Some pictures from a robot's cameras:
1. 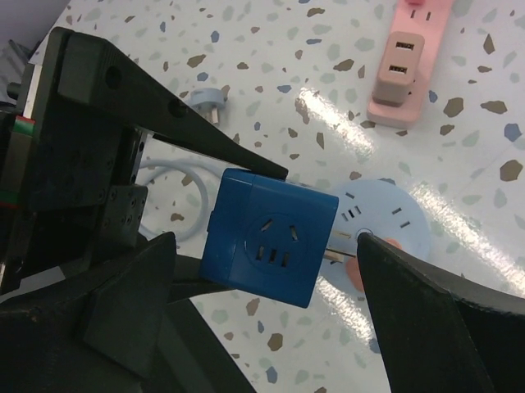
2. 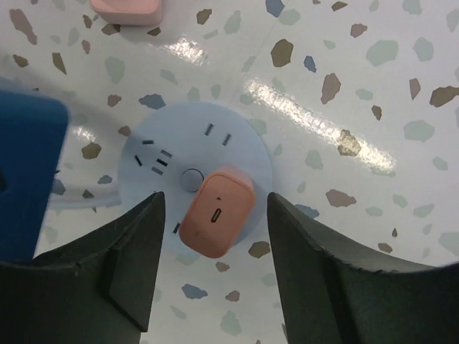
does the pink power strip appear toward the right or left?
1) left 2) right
1)
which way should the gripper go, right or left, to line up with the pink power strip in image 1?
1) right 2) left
1)
